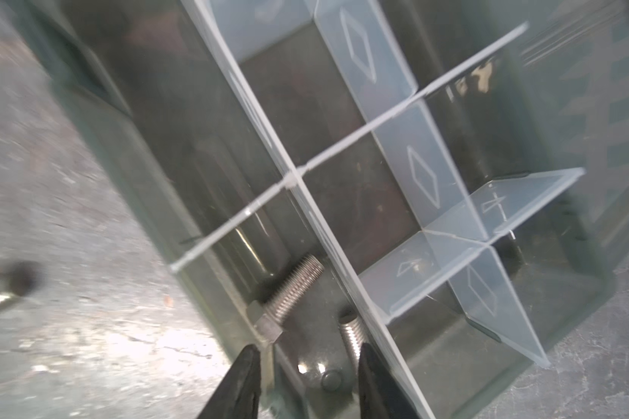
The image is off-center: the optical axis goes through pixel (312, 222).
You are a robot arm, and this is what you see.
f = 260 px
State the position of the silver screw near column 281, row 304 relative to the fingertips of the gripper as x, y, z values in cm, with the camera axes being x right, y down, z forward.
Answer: -1.5, -0.5, 5.0
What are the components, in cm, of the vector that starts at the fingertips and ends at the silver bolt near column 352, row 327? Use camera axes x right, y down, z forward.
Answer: 2.7, 1.2, 6.0
